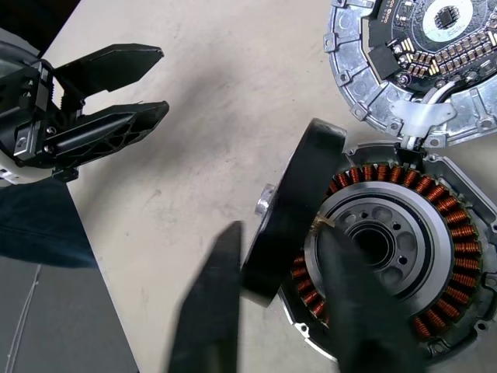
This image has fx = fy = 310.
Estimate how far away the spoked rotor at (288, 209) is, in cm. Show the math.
Physical span ≈ 1.3 cm
Opposite edges: (270, 201), (311, 221)
Span in pixels = √((311 - 270)² + (221 - 201)²) = 46 px
Depth = focal length · physical span / span in pixels = 310 · 1.3 / 46 = 8.8 cm
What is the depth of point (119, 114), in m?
0.169
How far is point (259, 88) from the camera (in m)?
0.213
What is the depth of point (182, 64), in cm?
28.0
